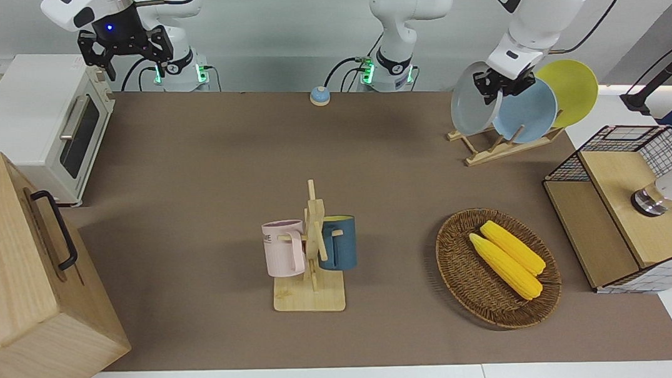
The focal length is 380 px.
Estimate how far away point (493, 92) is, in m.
0.88
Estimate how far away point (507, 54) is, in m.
0.73
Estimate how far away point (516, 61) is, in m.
0.73
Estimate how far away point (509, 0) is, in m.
0.70
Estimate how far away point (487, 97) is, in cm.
91.1
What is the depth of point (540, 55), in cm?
72.7
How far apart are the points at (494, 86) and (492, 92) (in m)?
0.01
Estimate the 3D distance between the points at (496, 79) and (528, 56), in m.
0.12
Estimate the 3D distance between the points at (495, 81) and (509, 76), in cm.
12.0
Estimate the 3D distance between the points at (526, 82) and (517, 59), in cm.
15.3
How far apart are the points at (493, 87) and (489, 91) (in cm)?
2.2
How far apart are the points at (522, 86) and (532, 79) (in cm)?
2.4
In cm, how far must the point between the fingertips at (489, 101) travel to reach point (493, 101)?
1.2
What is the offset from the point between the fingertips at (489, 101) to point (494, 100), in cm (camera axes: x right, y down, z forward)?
0.5, -0.1, -1.1
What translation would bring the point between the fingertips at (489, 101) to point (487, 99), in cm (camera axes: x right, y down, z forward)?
-1.6, -0.2, -1.9
